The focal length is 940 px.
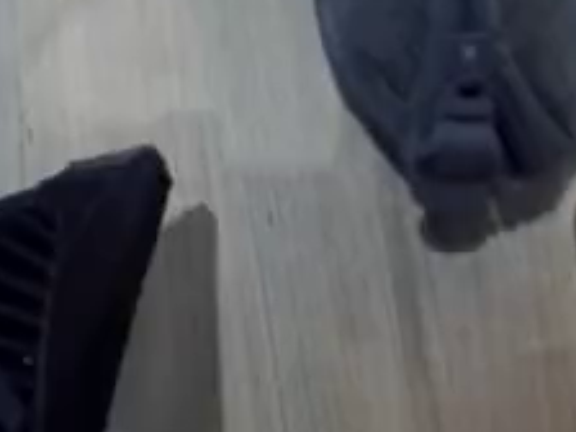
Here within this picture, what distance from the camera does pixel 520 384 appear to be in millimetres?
234

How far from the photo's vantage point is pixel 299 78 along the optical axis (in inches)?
9.97

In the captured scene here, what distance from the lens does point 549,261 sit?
9.37 inches

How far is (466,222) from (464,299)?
0.02 metres

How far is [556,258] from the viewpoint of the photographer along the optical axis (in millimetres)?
238

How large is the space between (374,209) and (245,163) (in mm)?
36

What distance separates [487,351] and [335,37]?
0.09 meters

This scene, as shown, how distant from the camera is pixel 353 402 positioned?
9.41 inches

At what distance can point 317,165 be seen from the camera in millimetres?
249

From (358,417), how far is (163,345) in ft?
0.17

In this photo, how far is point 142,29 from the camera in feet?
0.86

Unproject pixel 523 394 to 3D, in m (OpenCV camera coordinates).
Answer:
(0.058, 0.044, 0.234)

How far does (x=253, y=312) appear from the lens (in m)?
0.25

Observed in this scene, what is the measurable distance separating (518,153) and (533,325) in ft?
0.17

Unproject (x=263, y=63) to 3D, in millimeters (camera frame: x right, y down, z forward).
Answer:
(-7, -42, 255)

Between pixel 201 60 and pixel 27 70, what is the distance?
1.90 inches

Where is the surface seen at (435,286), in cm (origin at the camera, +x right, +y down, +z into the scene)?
(3.8, 1.8, 24.1)

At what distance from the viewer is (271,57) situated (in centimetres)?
25.5
